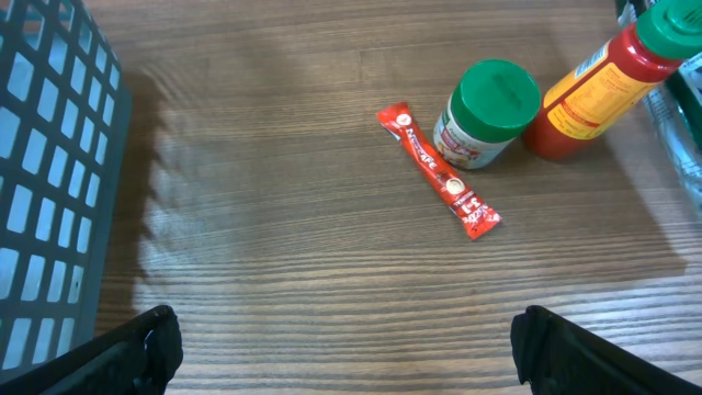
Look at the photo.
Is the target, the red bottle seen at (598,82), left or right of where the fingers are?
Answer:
right
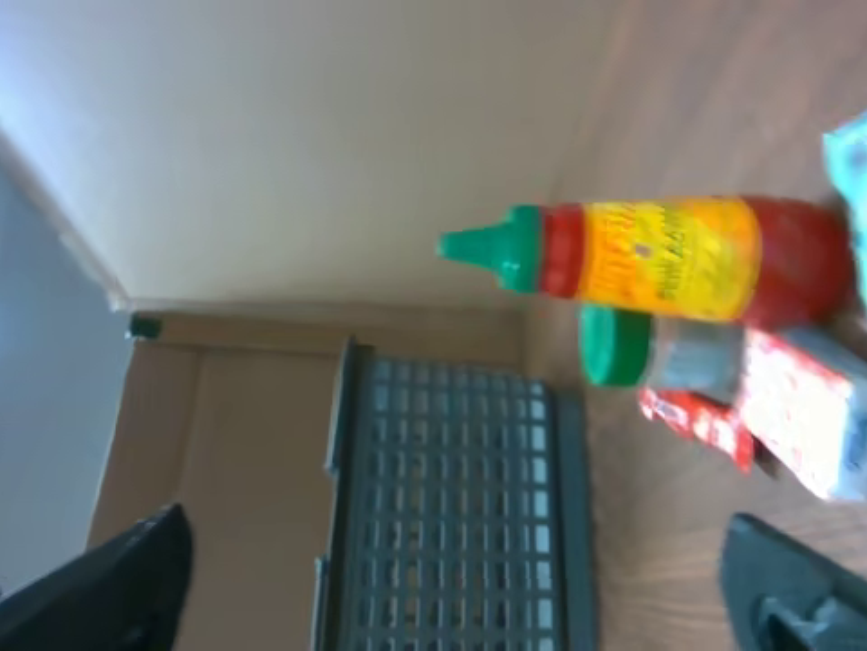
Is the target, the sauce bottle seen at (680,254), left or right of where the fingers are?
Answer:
right
